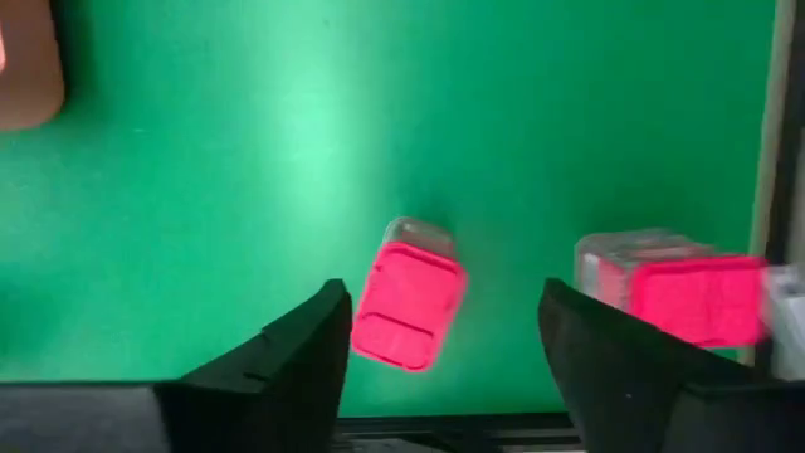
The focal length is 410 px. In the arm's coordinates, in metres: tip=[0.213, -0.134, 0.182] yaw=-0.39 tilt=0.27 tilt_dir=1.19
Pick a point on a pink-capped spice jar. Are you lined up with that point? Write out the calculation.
Pink-capped spice jar: pixel (415, 288)
Going straight down, the gripper lands at: (428, 254)
Error right in the picture ≈ -0.007 m
Error up in the picture ≈ -0.018 m
Picture right, in the arm's axes = (cos(yaw), sin(yaw)) = (cos(-0.39), sin(-0.39)) = (0.925, -0.380)
Picture up, in the arm's axes = (-sin(yaw), cos(yaw)) = (0.380, 0.925)
Move = error right · picture right + error up · picture up = -0.007 · (0.925, -0.380) + (-0.018) · (0.380, 0.925) = (-0.013, -0.014) m
Goal = tip + move = (0.213, -0.134) + (-0.013, -0.014) = (0.200, -0.148) m
Length of the move = √((-0.013)² + (-0.014)²) = 0.019 m
Lined up (within 0.02 m)? 0.019 < 0.02, so yes
